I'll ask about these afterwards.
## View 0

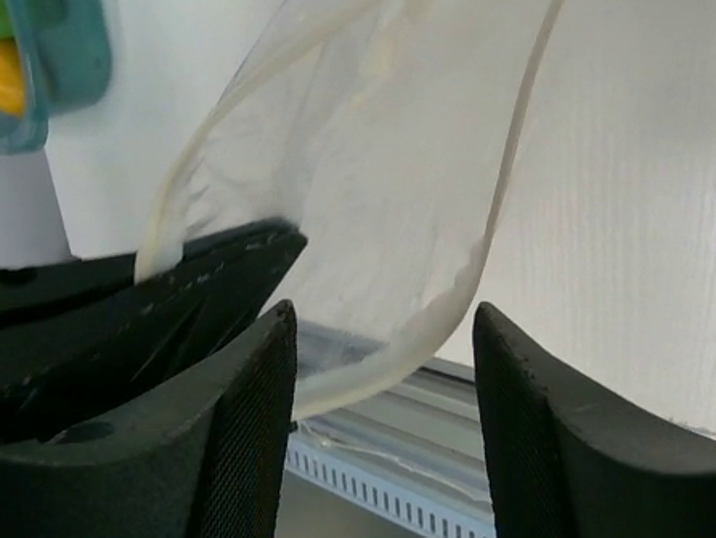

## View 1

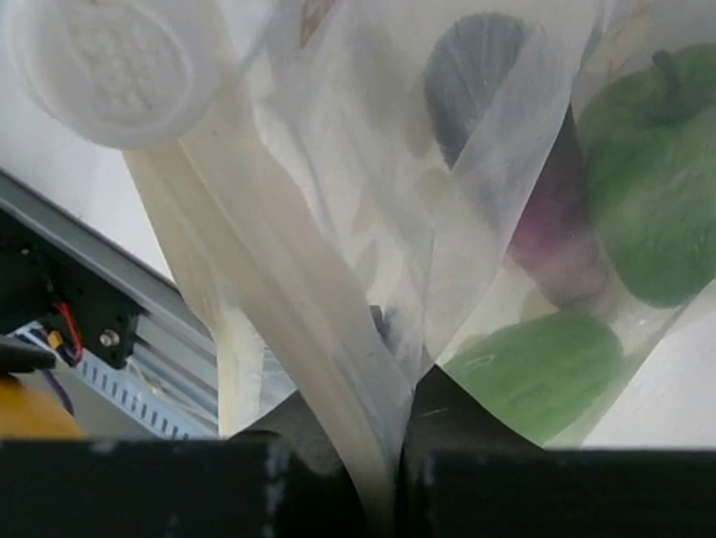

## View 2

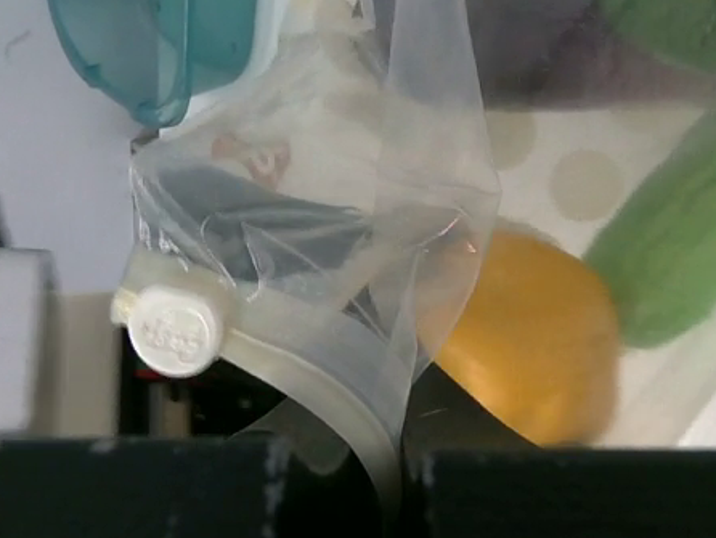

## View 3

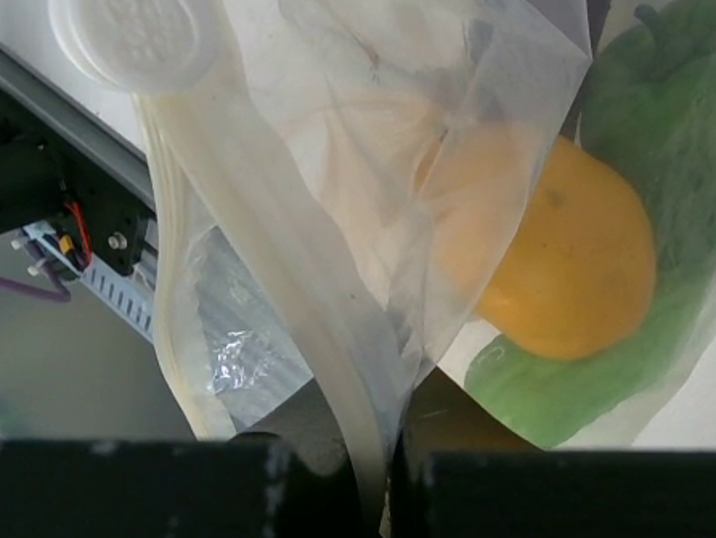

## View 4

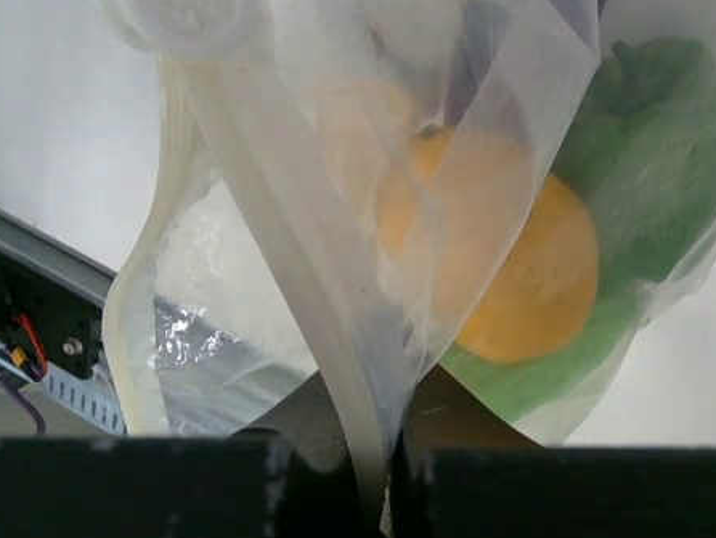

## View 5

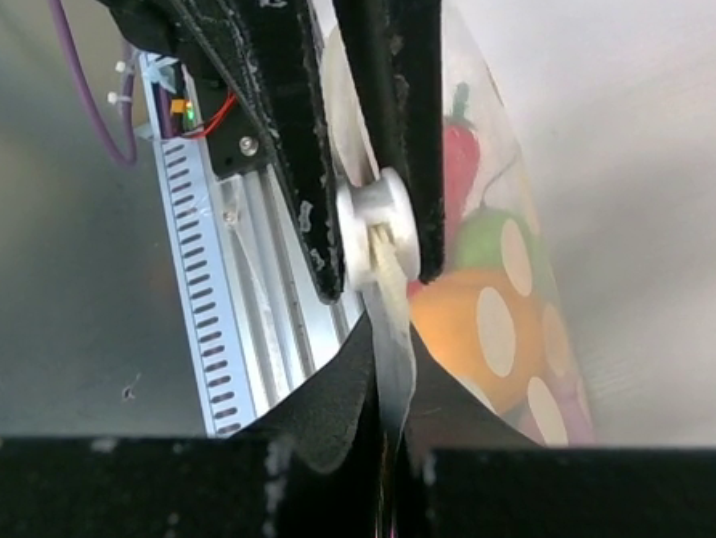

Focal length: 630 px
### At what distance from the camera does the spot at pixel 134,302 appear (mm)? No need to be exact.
Maybe 493 mm.

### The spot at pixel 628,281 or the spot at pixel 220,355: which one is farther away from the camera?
The spot at pixel 220,355 is farther.

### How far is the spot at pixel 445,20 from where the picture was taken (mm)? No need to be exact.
449 mm from the camera.

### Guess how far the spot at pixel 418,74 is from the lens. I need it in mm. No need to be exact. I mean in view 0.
That's 365 mm.

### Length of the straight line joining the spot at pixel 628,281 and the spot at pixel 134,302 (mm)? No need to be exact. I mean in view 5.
Around 358 mm.

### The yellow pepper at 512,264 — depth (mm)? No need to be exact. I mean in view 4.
Roughly 253 mm.

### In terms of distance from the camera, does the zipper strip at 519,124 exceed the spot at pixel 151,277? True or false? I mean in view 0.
True.

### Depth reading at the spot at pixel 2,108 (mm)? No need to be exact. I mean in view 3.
That's 489 mm.

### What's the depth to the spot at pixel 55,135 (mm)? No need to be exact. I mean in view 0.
664 mm.

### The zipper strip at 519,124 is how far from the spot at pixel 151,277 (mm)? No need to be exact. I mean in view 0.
That's roughly 226 mm.

